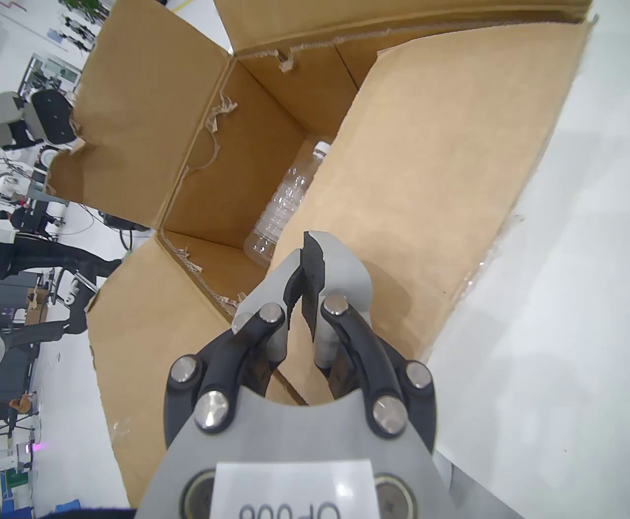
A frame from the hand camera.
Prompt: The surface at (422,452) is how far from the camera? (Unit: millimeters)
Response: Roughly 52 millimeters.

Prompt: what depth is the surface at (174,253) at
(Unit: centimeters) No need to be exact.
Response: Roughly 26 centimeters.

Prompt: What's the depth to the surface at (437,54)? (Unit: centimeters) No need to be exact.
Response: Roughly 12 centimeters.

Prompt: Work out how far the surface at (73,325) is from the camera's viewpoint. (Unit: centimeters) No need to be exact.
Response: Roughly 129 centimeters.

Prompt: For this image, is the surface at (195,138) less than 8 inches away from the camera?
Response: No.

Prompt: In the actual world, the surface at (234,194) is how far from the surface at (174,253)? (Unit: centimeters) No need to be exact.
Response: Roughly 12 centimeters.

